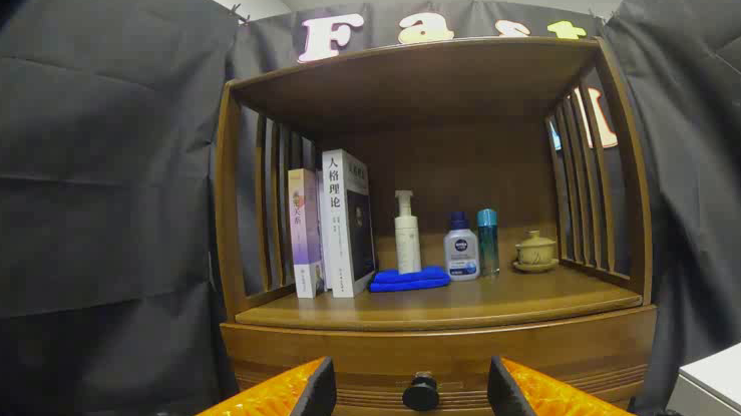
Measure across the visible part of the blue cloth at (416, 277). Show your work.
Real size ≈ 12.8 cm
Opposite edges: (371, 282), (447, 275)
Apparent size = √((447 - 371)² + (282 - 275)²) = 76 px
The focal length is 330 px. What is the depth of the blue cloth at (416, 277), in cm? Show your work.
Distance from the camera = focal length · real size / apparent size = 330 · 12.8 / 76 = 55.6 cm
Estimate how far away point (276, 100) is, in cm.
46.9
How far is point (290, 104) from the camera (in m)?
0.49
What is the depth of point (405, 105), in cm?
56.8
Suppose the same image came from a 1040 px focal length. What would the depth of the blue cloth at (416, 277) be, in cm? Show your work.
Distance from the camera = focal length · real size / apparent size = 1040 · 12.8 / 76 = 175.2 cm
